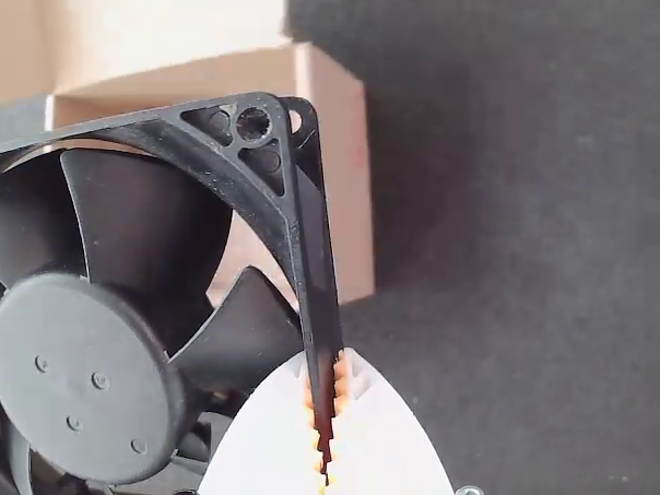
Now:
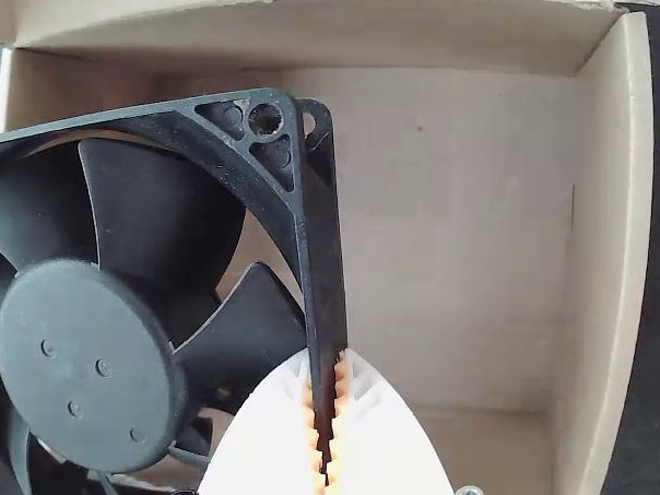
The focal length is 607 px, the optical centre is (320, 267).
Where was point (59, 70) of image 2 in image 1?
[81, 104]
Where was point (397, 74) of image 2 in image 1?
hidden
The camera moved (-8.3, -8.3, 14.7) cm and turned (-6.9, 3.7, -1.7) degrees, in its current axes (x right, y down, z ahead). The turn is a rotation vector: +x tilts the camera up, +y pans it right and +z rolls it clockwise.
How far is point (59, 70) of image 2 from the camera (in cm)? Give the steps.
Match in image 1: (81, 104)
Lens distortion: too large to triangulate
Estimated depth: about 16.8 cm
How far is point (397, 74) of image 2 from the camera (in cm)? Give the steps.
Match in image 1: hidden, so can't triangulate
Estimated depth: about 20.5 cm
